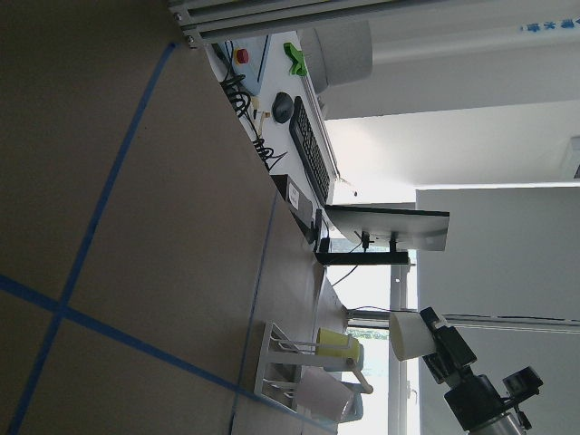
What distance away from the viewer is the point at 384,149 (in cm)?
263.3

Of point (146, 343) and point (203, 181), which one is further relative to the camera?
point (203, 181)

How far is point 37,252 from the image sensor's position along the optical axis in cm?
34.9

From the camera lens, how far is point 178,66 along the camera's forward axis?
543mm

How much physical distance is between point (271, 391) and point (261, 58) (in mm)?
739

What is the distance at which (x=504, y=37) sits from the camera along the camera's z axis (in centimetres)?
219.2

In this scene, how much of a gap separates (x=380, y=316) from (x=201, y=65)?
1.107 m

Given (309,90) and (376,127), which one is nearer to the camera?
(309,90)

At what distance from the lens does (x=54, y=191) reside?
0.367 meters

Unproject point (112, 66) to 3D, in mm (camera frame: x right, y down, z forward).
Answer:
(-183, -158, 433)

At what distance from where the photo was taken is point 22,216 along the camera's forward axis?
33.7cm

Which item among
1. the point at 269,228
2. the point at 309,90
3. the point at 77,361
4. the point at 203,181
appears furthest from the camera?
the point at 309,90

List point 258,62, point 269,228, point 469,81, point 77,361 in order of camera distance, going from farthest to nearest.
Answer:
1. point 469,81
2. point 258,62
3. point 269,228
4. point 77,361

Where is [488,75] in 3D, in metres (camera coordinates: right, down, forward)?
(1.062, -0.776, 2.262)

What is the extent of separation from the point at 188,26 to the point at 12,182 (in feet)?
1.027

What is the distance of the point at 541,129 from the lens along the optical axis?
227.5cm

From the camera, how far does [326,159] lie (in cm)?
167.2

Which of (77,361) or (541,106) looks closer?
(77,361)

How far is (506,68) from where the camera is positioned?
2.246 meters

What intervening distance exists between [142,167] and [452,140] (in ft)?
7.584

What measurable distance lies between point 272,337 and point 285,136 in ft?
2.112

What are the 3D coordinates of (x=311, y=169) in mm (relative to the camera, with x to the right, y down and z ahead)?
(71, -171, 1442)

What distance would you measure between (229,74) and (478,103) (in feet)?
5.780
